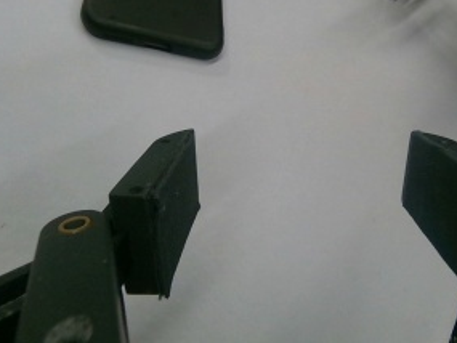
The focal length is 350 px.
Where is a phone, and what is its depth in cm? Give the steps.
Pixel: (151, 5)
Edge pixels: (82, 8), (222, 8)
Size in the image = 222 − 82 = 140 px
Real size ≈ 8.0 cm
Distance from the camera = focal length × real size / size in the image = 350 × 8.0 / 140 = 20.0 cm
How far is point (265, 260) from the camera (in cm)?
16.7
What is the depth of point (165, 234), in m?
0.076
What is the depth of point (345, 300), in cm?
17.3
